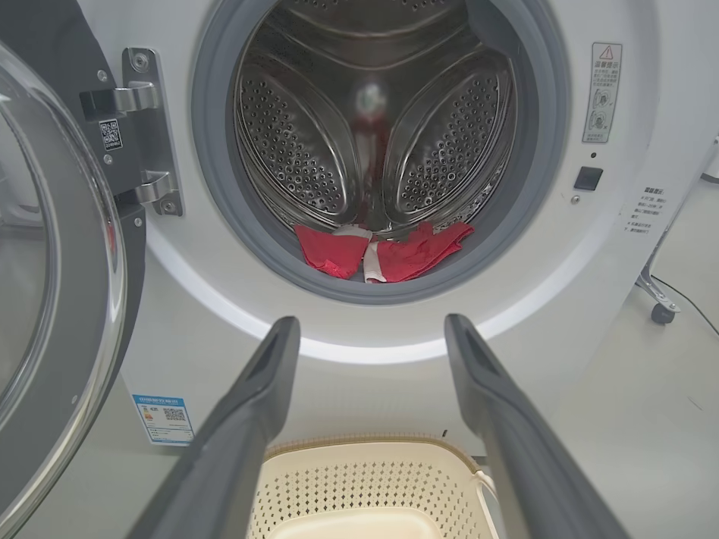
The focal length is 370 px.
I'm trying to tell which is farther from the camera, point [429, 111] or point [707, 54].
point [429, 111]
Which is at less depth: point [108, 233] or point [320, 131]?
point [108, 233]
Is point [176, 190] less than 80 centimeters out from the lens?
Yes
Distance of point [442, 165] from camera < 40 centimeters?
No
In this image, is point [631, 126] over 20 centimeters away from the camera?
Yes
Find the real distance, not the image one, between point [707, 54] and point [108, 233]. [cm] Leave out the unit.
41.6
